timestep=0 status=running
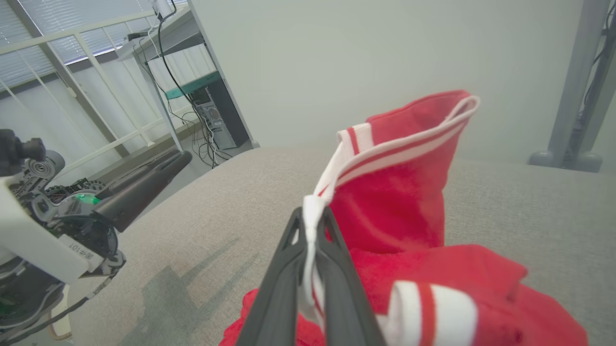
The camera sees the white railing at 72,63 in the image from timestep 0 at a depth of 158.0 cm.
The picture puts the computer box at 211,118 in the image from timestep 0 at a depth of 152.3 cm.
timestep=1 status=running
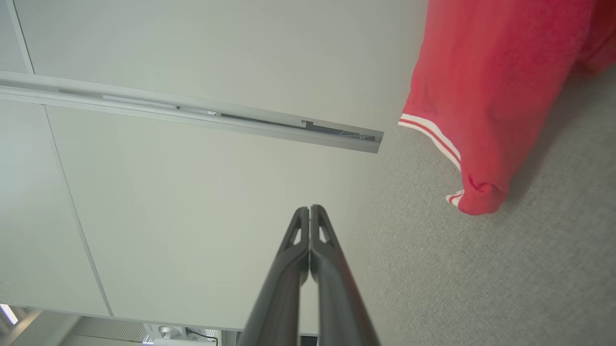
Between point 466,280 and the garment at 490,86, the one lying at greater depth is point 466,280.
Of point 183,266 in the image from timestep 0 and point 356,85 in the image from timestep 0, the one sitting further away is point 356,85 in the image from timestep 0.
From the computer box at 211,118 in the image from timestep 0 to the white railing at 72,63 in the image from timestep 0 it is 111.2 cm.
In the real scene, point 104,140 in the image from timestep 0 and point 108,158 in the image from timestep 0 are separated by 13.9 cm, point to point.
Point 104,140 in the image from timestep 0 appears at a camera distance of 180.0 cm.
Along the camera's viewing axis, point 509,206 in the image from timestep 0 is 24.3 cm out.
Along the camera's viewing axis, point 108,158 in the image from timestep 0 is 181.0 cm out.
